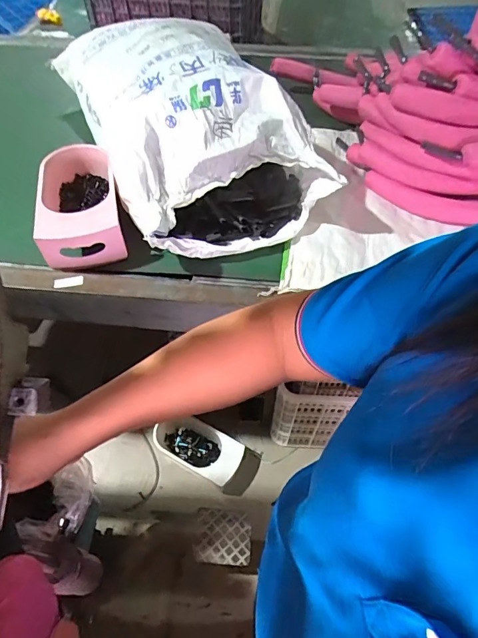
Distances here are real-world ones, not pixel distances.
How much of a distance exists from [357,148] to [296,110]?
0.719ft

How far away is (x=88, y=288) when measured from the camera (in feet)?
2.495

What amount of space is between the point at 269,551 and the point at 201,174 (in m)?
0.628

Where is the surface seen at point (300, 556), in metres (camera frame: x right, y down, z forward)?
(0.042, 0.161, 0.280)

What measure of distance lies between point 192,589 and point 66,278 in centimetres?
95.2

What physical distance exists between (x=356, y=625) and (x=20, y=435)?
0.261m

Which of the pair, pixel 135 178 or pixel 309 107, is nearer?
pixel 135 178

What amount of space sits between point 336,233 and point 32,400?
71.4cm

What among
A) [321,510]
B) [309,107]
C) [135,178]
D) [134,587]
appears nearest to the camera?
[321,510]

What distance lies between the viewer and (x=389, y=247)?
857 millimetres

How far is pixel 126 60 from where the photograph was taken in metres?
0.926

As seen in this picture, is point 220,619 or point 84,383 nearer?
point 220,619

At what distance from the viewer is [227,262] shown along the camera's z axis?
811 millimetres

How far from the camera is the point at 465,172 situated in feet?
2.724

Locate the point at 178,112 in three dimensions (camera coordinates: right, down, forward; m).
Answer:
(-0.111, -0.375, 0.750)

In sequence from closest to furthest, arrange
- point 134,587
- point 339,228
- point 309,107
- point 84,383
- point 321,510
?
point 321,510
point 339,228
point 134,587
point 309,107
point 84,383

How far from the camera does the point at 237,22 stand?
205.2 centimetres

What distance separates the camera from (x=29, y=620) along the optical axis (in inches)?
10.85

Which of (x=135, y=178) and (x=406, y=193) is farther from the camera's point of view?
(x=406, y=193)

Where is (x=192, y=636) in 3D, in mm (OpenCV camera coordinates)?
(-126, 854, 1110)

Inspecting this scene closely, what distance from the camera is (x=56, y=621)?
0.285m

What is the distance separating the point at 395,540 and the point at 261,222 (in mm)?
714

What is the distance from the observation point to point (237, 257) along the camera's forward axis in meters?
0.817
